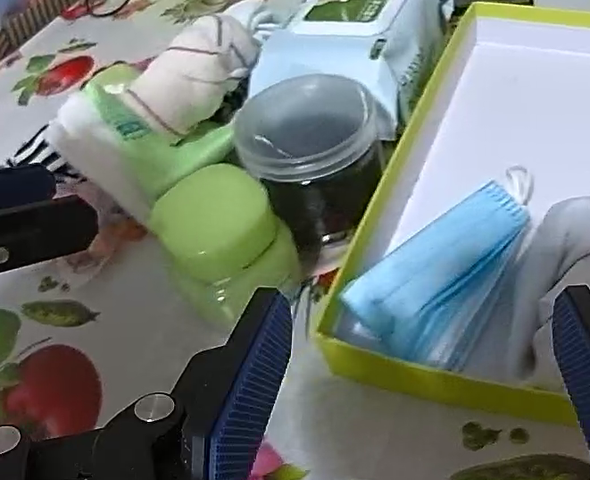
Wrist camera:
Question: Please tell me the depth of the point at (387, 386) as seen from the camera. Roughly is fine.
Answer: 22 cm

Question: If I'm looking through this camera, how far away is the point at (54, 460)? Roughly is fine.
Answer: 8 cm

Question: For the point at (511, 300) and the point at (515, 29), whose distance to the camera is larger?
Answer: the point at (515, 29)

Question: Would the point at (307, 147) be more than 54 cm from the camera in this shot?
Answer: no

Question: Say how far the point at (387, 386) is from the point at (307, 147). Roughly is fine.
Answer: 11 cm

